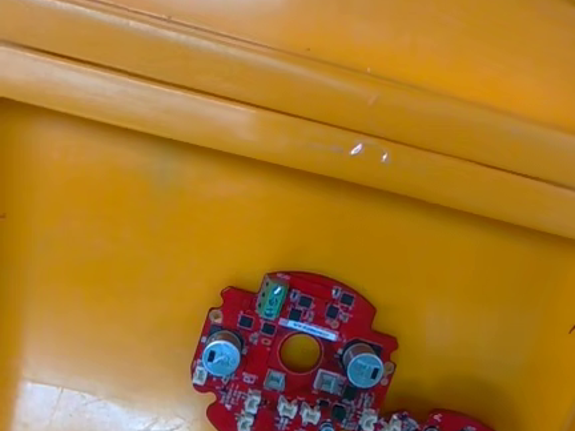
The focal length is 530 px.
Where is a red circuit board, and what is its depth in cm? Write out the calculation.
Location: (316, 407)
Opposite edges: (200, 335), (383, 396)
Size in the image = sqrt((383 - 200)**2 + (396 - 335)**2) = 193 px
Real size ~ 9.1 cm
Distance from the camera = focal length * real size / size in the image = 530 * 9.1 / 193 = 25.0 cm
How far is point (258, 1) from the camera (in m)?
0.205
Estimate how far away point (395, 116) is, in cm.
15.7
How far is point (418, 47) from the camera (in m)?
0.212
